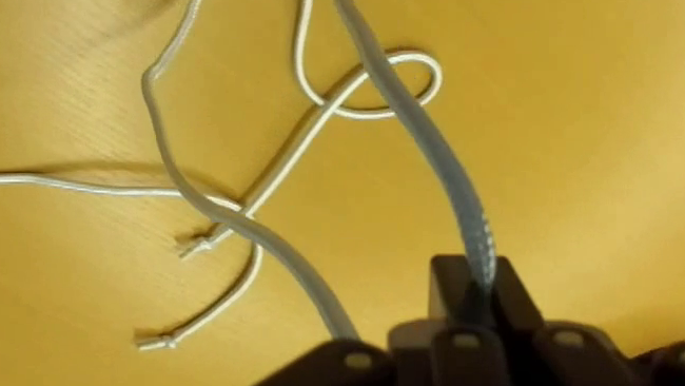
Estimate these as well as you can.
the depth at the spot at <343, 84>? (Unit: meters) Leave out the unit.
0.517
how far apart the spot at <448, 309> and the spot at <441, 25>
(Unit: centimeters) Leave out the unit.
39.7
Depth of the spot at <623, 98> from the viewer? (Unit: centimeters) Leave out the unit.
60.3
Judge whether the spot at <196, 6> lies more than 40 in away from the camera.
no
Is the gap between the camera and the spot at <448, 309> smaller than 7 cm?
no
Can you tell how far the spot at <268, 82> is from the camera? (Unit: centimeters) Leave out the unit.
49.9
